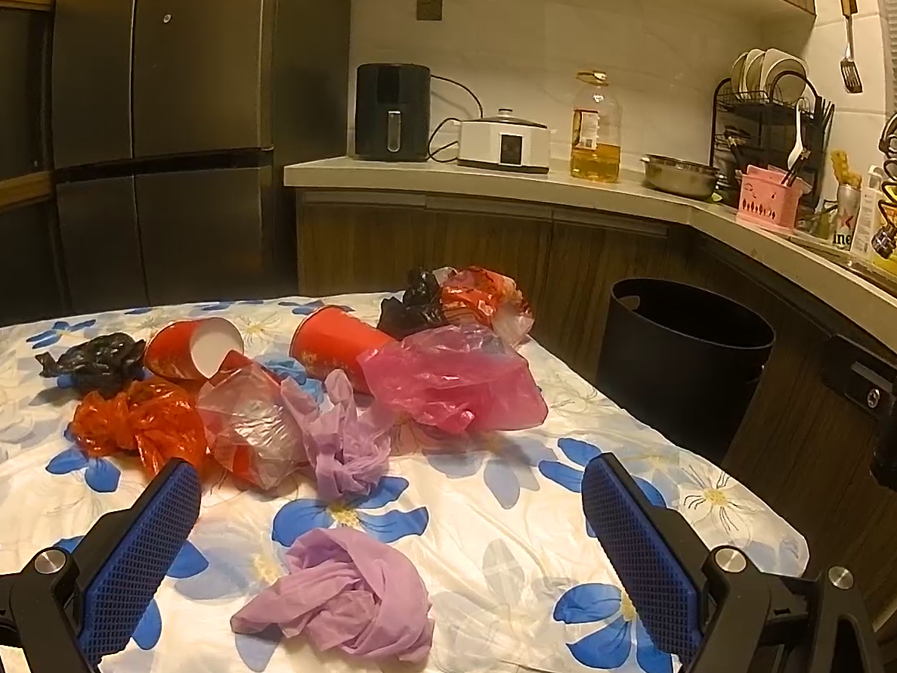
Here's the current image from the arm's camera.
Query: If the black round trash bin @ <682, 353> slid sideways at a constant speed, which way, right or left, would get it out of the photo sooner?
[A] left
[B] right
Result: B
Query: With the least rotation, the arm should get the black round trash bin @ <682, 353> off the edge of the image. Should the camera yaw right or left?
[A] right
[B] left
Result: B
